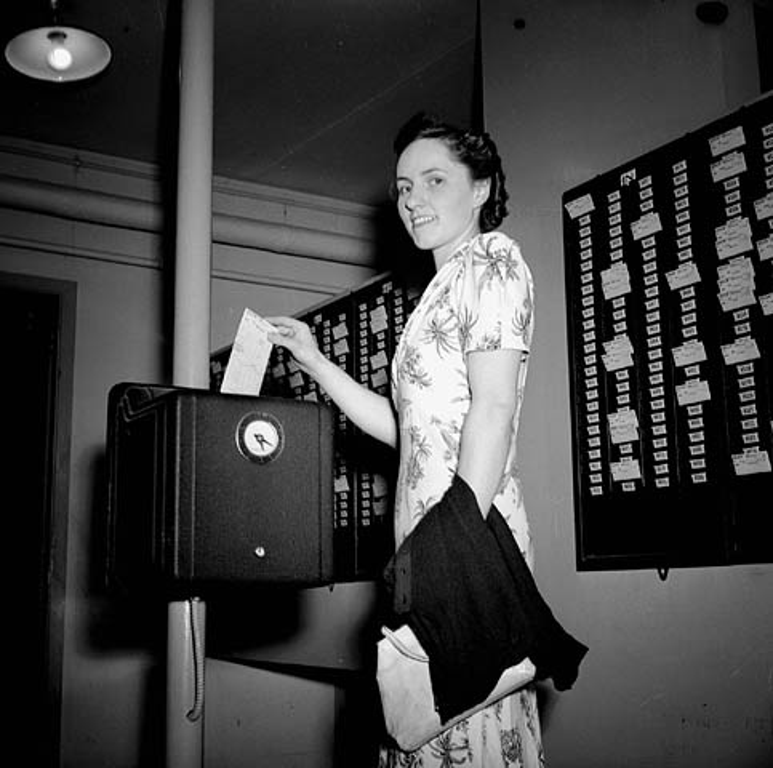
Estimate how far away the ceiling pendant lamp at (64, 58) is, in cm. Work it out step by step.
Edge pixels: (4, 54), (111, 54)
Real size: about 31.6 cm
Apparent size = 111 - 4 = 107 px
Focal length: about 990 px
Distance from the camera = focal length * real size / apparent size = 990 * 31.6 / 107 = 292.4 cm
